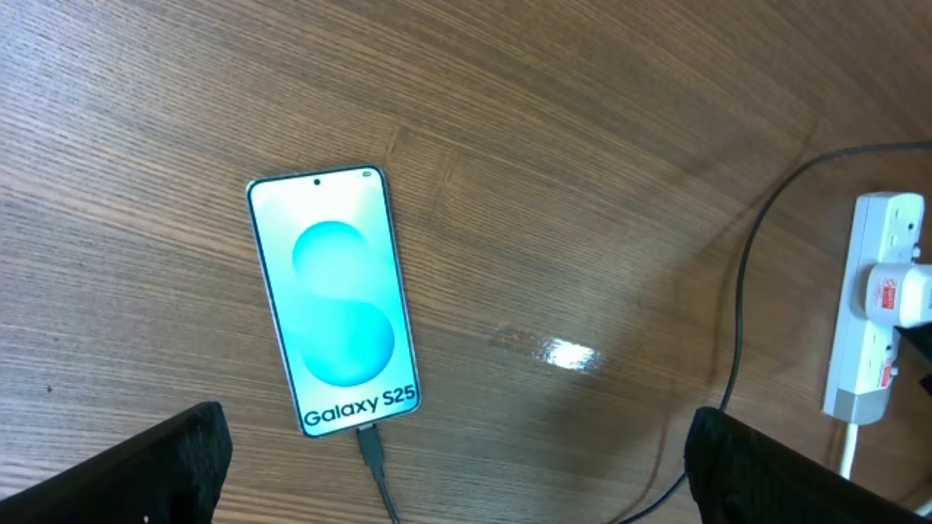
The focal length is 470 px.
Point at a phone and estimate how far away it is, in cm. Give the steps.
Position in the image: (322, 211)
Opposite edges: (312, 172), (366, 423)
Apparent span = √((366 - 312)² + (423 - 172)²) = 257 px
True span ≈ 14.4 cm
Depth = focal length × true span / apparent span = 470 × 14.4 / 257 = 26.3 cm
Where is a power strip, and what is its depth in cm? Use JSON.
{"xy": [889, 211], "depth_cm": 38.1}
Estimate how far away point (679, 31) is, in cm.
31.4
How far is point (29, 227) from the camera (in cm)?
21.2
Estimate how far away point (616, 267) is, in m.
0.33
